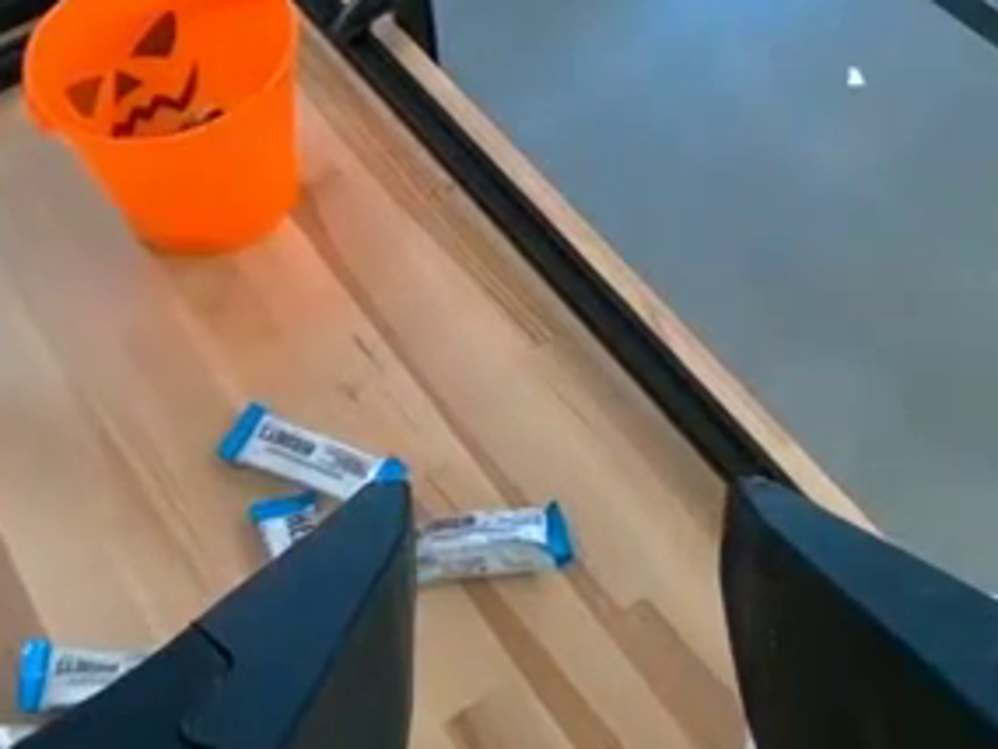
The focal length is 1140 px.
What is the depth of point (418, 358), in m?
0.627
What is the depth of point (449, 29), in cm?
204.9
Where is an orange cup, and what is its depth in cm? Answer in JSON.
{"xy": [162, 50], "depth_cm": 68.5}
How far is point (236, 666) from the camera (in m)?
0.068
